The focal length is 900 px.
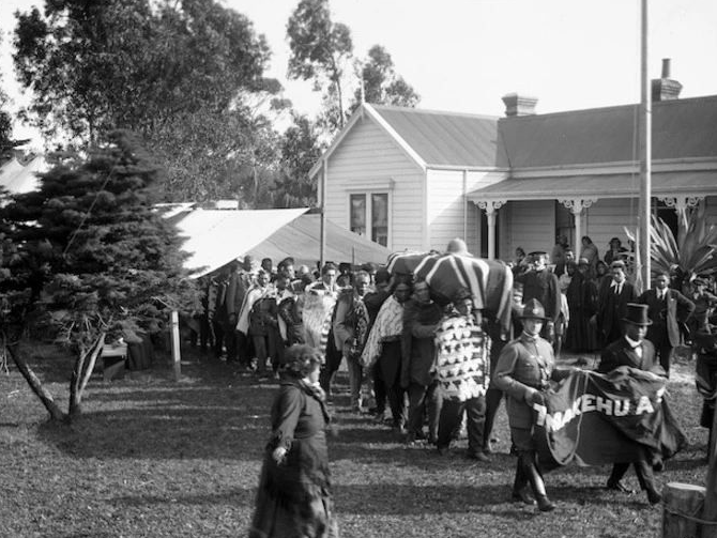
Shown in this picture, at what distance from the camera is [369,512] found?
24.2 ft

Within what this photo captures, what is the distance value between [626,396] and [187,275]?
5498mm

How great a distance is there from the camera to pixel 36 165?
15.1 m

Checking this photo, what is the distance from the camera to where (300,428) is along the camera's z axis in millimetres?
6044

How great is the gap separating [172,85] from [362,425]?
7356mm

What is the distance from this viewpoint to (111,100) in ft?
48.2

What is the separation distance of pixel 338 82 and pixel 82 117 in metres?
6.17

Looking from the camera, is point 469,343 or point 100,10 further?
point 100,10

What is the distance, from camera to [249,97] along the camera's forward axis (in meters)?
18.8

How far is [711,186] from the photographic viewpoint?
17.6 meters

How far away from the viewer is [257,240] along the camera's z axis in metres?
15.4

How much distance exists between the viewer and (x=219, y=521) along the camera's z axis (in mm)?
7056

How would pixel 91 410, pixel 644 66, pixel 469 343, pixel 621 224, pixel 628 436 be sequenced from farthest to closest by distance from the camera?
pixel 621 224, pixel 644 66, pixel 91 410, pixel 469 343, pixel 628 436

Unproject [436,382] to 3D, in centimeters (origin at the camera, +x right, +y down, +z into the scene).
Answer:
(80, 118, 932)

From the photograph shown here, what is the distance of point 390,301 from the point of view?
1037 centimetres

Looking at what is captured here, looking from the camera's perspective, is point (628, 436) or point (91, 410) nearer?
point (628, 436)

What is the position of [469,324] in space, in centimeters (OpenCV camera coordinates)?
(112, 56, 909)

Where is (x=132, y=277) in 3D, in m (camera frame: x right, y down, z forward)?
(-2.54, 0.10, 10.04)

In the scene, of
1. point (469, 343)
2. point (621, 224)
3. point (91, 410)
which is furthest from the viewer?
point (621, 224)

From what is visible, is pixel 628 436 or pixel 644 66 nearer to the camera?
pixel 628 436

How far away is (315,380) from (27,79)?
9.60 m

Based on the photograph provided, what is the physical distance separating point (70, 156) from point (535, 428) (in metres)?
5.66

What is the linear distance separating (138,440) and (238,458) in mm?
1467
